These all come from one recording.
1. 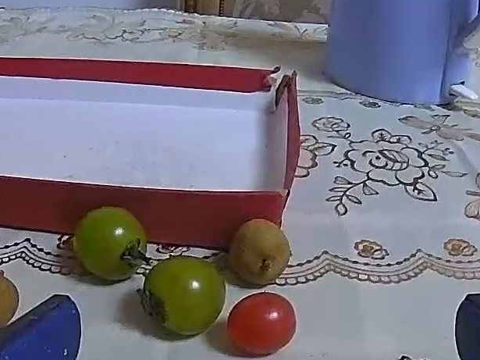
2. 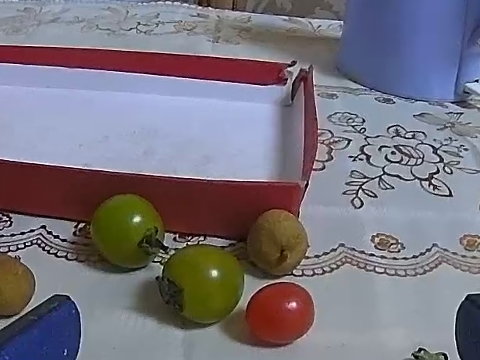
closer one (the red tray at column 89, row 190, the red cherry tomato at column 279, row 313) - The red cherry tomato
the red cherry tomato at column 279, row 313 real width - 0.028 meters
